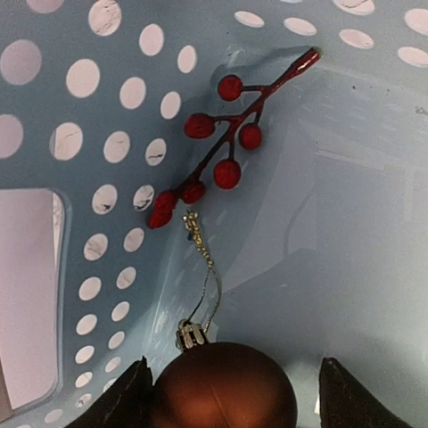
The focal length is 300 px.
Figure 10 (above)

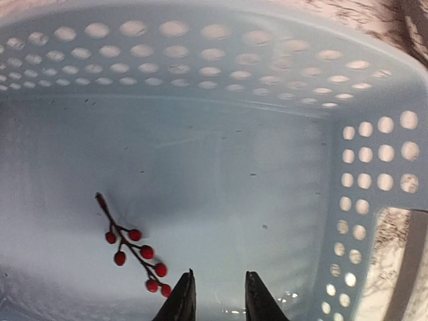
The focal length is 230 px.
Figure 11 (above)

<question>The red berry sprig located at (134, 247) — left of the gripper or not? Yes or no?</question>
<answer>yes</answer>
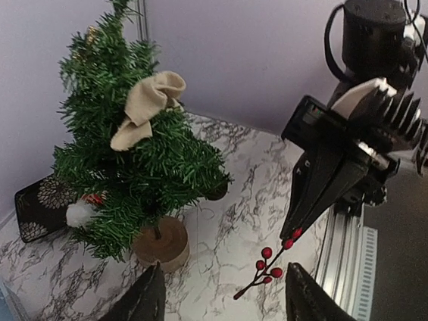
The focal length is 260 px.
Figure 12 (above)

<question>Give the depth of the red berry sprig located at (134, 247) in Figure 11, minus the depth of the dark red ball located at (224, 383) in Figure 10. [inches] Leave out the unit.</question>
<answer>2</answer>
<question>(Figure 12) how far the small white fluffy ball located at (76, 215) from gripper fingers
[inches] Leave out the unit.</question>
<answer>11</answer>
